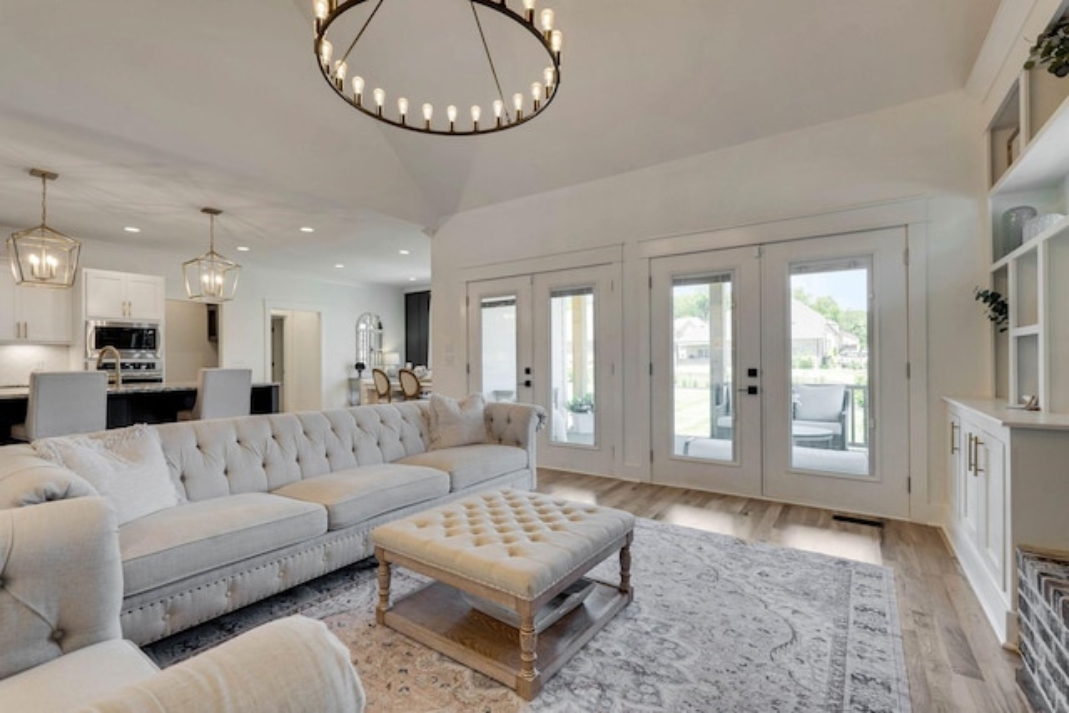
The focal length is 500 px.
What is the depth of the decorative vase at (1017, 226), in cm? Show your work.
Endpoints: (1028, 205), (1003, 255)
Physical span: about 34.4 cm
Span in pixels = sqrt((1028 - 1003)^2 + (255 - 205)^2) = 56 px
Depth = focal length * physical span / span in pixels = 500 * 34.4 / 56 = 307.1 cm
